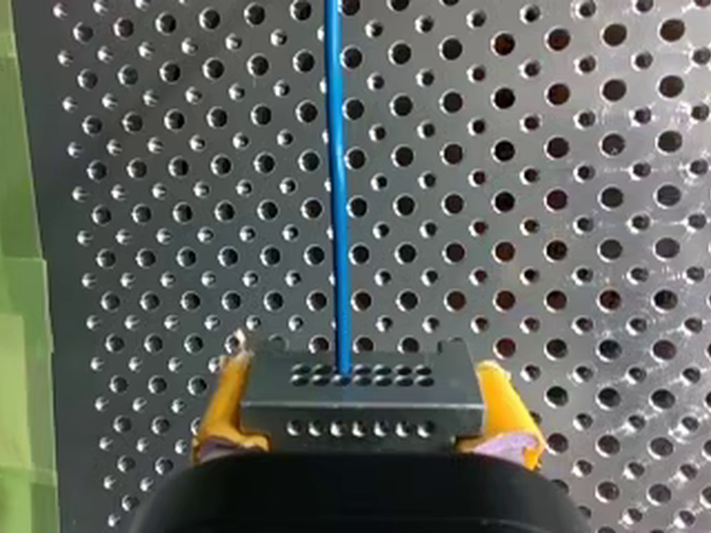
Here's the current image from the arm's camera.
Identify whichever of pixel (485, 483) and pixel (29, 263) lies farther from the camera.
Pixel (29, 263) is the farther one.
Identify whichever of the dark connector located at (363, 394) and pixel (383, 285) lies farther from the camera.
Pixel (383, 285) is the farther one.
Identify whichever of pixel (145, 436) and pixel (449, 438) lies farther from the camera.
Pixel (145, 436) is the farther one.
Find the distance between pixel (418, 112) and the camera.
It's about 27.3 cm away.
